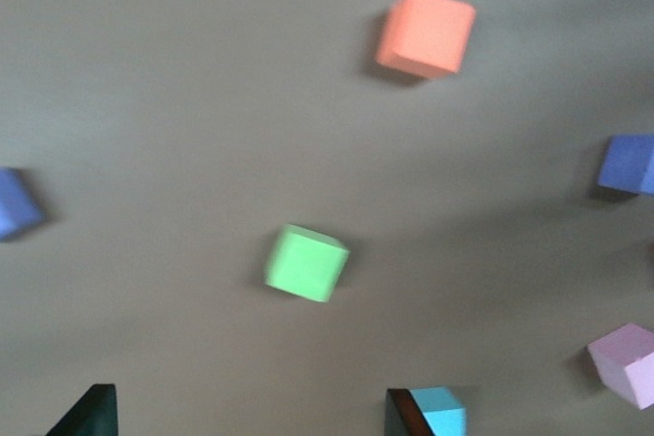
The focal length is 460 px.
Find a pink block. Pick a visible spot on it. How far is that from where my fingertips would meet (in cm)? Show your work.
Where the fingertips would meet: at (251, 411), depth ≈ 16.4 cm
Pink block: at (623, 354), depth ≈ 53.8 cm
Forward = object depth - fingertip depth = 53.8 - 16.4 = 37.4 cm
Right of the fingertips ≈ 41.8 cm
Down from the fingertips ≈ 7.5 cm
Straight-line distance = √(forward² + right² + down²) = √(37.4² + 41.8² + 7.5²) = 56.6 cm
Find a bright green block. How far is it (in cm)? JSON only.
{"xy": [306, 262], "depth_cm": 46.4}
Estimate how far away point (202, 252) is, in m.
0.520
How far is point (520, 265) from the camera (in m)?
0.543
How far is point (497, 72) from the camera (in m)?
0.496
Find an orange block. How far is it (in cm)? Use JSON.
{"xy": [427, 30], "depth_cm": 42.5}
